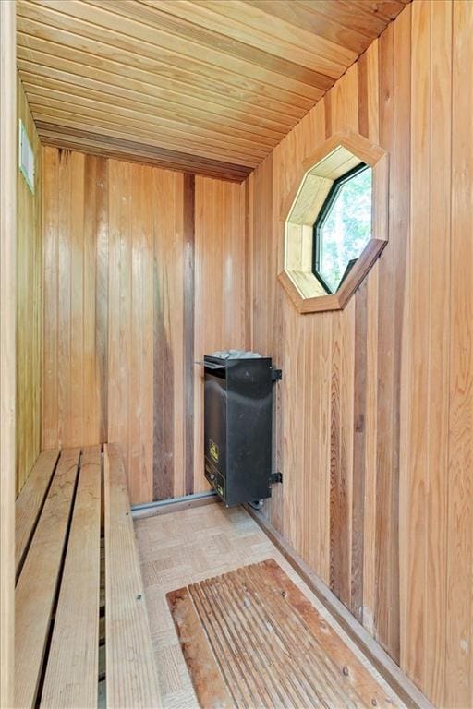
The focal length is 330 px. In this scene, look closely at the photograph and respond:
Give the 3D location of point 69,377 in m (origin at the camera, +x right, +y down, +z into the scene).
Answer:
(-1.14, 0.15, 2.25)

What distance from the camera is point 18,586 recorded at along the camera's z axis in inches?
42.3

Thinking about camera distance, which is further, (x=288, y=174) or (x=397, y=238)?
(x=288, y=174)

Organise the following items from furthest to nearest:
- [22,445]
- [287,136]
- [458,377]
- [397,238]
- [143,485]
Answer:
1. [143,485]
2. [287,136]
3. [22,445]
4. [397,238]
5. [458,377]

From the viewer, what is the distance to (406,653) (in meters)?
1.24

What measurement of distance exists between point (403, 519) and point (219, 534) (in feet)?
4.22

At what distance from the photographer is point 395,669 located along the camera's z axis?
126 cm

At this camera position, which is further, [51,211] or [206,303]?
[206,303]

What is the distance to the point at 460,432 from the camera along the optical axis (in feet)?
3.51

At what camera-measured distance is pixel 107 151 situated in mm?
2205

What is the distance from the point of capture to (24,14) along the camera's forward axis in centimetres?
125

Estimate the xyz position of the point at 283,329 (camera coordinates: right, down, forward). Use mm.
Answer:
(299, -163, 2104)

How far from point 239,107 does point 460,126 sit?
116 centimetres

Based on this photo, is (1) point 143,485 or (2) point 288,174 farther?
(1) point 143,485

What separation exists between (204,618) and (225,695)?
0.34 m

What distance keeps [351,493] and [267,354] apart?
1060 mm

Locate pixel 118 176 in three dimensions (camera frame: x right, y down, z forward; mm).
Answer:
(-836, -1263, 2332)

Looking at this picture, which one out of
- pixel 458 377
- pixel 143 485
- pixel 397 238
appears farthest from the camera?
pixel 143 485

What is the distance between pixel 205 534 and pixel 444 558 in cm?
147

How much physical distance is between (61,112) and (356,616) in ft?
9.67

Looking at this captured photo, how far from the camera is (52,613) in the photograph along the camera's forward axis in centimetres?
102

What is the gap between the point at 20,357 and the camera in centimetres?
165

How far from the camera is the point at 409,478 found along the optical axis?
1.25 m
